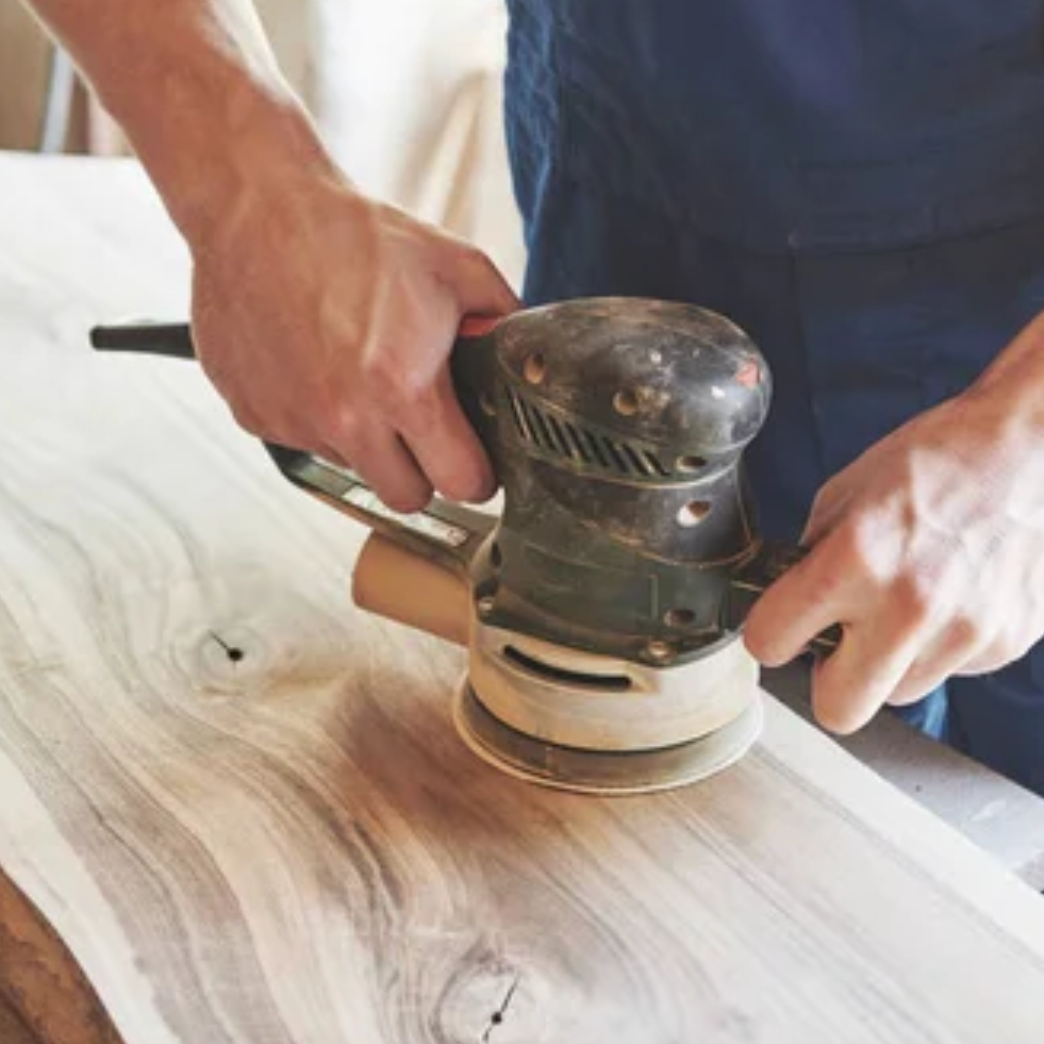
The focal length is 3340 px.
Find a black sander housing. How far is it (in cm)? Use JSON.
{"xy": [592, 534], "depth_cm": 131.9}
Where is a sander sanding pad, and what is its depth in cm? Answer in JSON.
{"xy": [605, 761], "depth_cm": 137.9}
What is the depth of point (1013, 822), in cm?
141.5
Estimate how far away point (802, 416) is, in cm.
150.1
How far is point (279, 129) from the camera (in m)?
1.44
